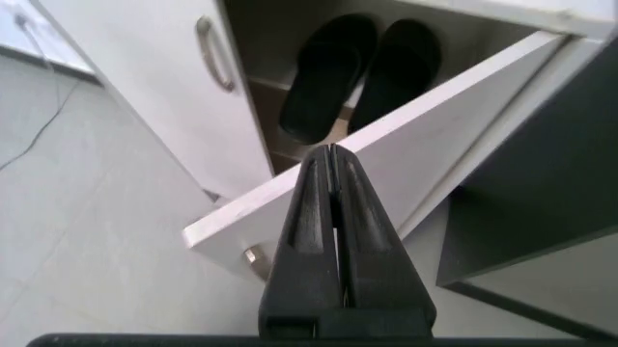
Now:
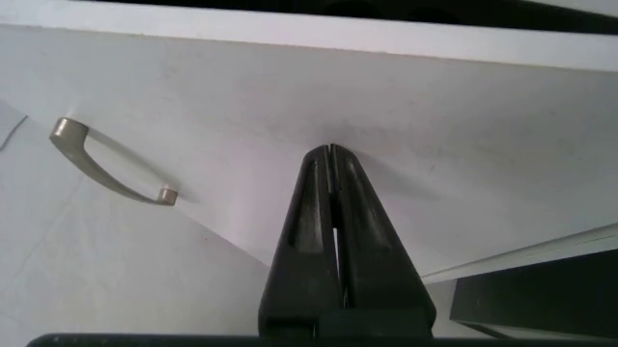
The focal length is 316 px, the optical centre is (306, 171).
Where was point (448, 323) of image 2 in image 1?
[435, 290]
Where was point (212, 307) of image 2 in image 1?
[230, 275]
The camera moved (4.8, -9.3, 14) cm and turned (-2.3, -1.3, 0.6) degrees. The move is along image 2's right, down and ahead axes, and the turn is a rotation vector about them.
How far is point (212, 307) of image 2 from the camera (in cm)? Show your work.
In image 1: (230, 275)
Lens distortion: small
Corrected for the turn = (230, 275) rotated by (2.3, 1.3, -0.6) degrees = (239, 261)
Parallax in y = 261 - 307 = -46 px
Pixels from centre = 261 - 171 = 90 px
Depth = (focal length * move down - pixels from centre * move ahead) / parallax = (316 * (-9.3) - 90 * 14) / (-46) = (-2938.8 - 1260) / (-46) = -4198.8 / (-46) = 91.3 cm
